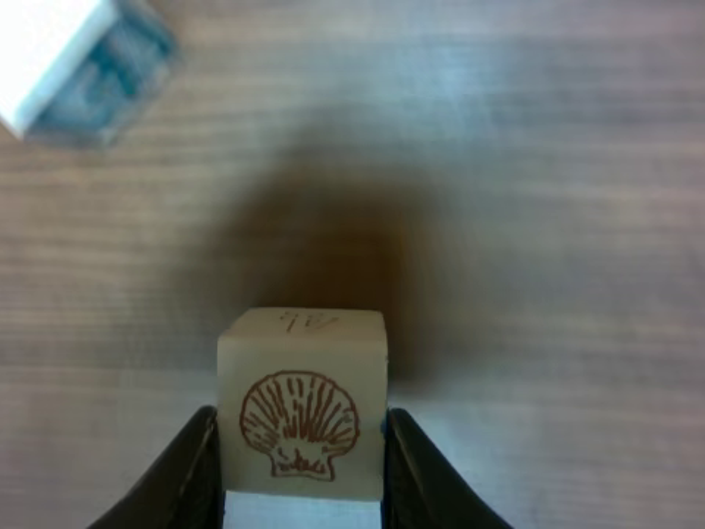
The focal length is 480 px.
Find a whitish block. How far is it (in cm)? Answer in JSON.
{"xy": [300, 354], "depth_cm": 8.3}
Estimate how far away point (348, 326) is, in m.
0.095
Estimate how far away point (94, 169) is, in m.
0.113
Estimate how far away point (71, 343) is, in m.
0.122
